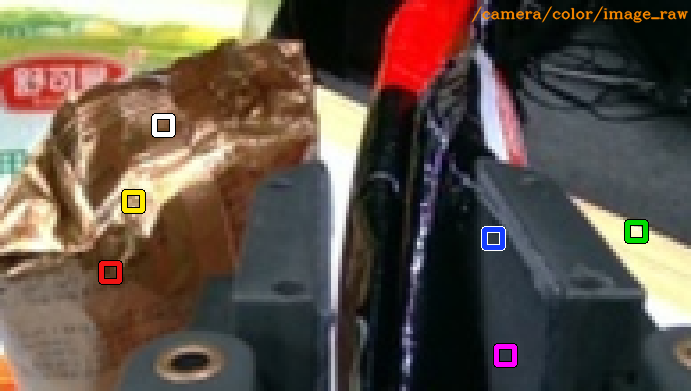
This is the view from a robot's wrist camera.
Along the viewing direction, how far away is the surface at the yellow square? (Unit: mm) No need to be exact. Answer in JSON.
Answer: {"answer_mm": 170}
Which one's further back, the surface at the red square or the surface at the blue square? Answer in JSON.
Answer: {"answer": "surface at the red square"}
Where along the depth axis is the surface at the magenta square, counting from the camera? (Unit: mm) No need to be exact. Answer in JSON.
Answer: {"answer_mm": 86}
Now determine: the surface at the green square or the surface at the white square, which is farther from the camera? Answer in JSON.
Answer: {"answer": "surface at the green square"}
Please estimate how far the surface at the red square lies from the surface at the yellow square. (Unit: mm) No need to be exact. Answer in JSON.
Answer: {"answer_mm": 15}
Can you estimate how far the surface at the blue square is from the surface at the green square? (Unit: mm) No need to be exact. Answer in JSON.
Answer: {"answer_mm": 390}
